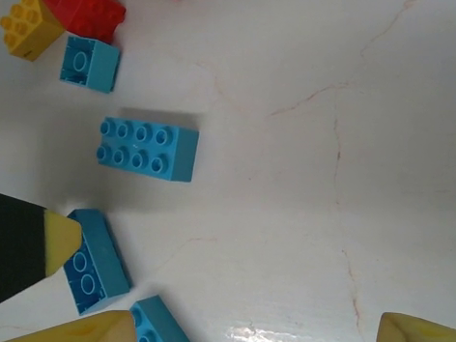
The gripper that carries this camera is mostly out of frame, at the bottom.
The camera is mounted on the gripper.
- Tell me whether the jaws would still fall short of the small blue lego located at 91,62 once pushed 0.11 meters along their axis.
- yes
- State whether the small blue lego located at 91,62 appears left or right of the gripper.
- left
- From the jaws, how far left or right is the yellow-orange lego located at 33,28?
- left 0.170 meters
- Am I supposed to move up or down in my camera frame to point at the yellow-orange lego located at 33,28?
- up
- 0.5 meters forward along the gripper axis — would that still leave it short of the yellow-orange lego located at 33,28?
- no
